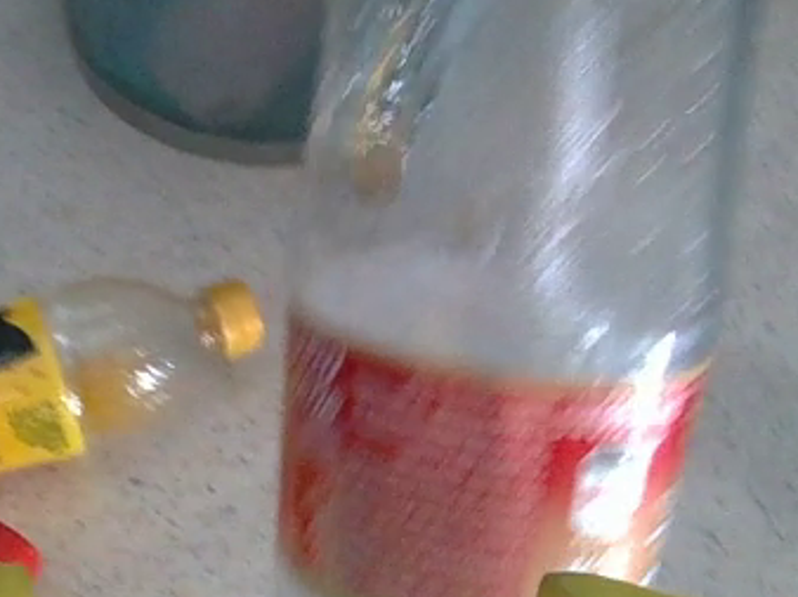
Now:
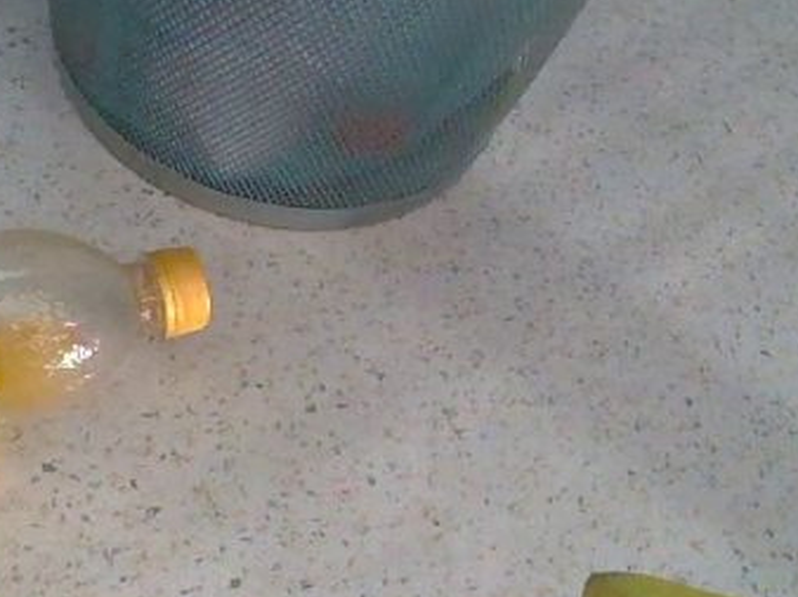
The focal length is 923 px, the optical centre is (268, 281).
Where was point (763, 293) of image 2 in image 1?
[762, 273]
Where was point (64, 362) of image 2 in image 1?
[144, 385]
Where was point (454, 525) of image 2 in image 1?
hidden
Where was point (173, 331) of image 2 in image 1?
[232, 354]
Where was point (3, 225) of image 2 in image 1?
[74, 279]
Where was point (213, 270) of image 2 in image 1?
[261, 300]
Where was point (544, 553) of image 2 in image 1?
hidden
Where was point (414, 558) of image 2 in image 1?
hidden
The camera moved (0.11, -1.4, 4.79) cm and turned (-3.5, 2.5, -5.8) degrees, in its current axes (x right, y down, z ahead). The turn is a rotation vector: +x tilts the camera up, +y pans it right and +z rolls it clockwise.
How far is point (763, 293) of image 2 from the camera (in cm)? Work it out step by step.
In image 1: (762, 273)
Lens distortion: small
Without the rotation = (762, 273) rotated by (3.5, -2.5, 5.8) degrees = (713, 264)
Disparity in x = 713 - 763 = -50 px
Pixels from centre = 713 - 268 = 445 px
Depth = (focal length × move right - pixels from centre × move ahead) / disparity = (923 × 0.11 - 445 × 4.79) / (-50) = (101.53 - 2131.55) / (-50) = -2030.02 / (-50) = 40.6 cm
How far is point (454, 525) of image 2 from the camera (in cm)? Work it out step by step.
In image 1: hidden, so can't triangulate
Depth by eye ≈ 33.1 cm
